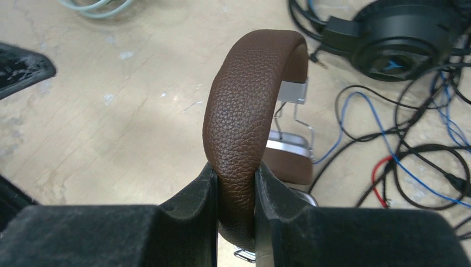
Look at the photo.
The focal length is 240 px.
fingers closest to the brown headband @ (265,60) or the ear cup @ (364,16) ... the brown headband
